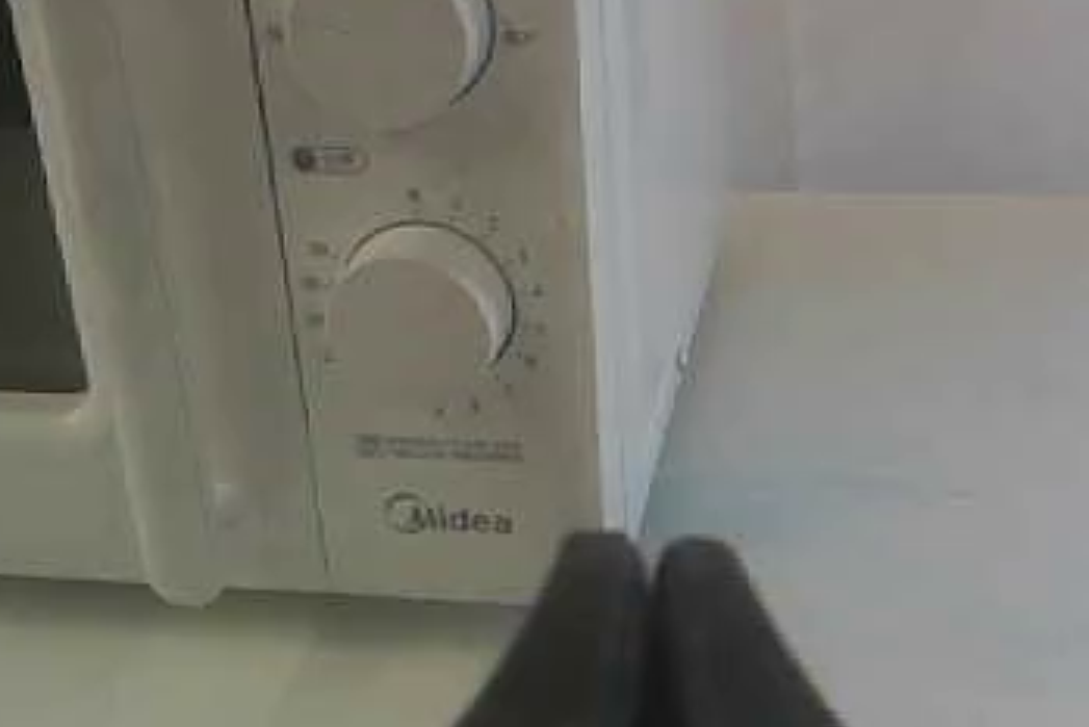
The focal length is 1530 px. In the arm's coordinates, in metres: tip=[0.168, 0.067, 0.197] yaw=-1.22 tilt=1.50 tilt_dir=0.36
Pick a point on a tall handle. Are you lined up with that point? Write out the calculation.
Tall handle: at (120, 216)
Where the gripper would land if it went straight down: below the picture
Gap right in the picture ~ -0.129 m
Gap up in the picture ~ 0.246 m
Picture right, in the arm's axes = (cos(yaw), sin(yaw)) = (cos(-1.22), sin(-1.22)) = (0.344, -0.939)
Picture up, in the arm's axes = (-sin(yaw), cos(yaw)) = (0.939, 0.344)
Move = gap right * picture right + gap up * picture up = -0.129 * (0.344, -0.939) + 0.246 * (0.939, 0.344) = (0.187, 0.206) m
New position = tip + move = (0.168, 0.067) + (0.187, 0.206) = (0.355, 0.273) m
Length of the move = sqrt(0.187**2 + 0.206**2) = 0.278 m
Lined up (within 0.02 m)? 0.278 >= 0.02, so no
